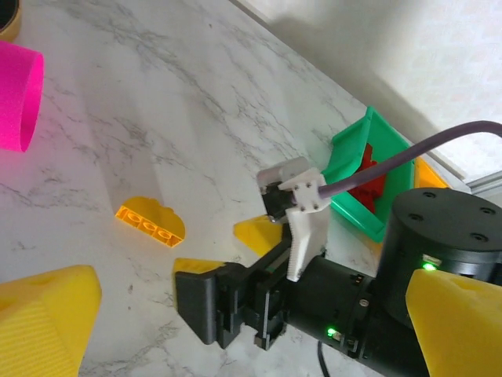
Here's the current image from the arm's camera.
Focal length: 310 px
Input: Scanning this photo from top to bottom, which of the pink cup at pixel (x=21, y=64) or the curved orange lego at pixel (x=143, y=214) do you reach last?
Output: the curved orange lego
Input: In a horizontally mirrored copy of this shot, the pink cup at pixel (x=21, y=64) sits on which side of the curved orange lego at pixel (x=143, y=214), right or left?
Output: right
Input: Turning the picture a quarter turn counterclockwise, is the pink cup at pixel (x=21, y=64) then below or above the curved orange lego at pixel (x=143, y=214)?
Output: below
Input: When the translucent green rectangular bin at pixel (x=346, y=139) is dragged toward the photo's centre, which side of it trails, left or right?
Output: right
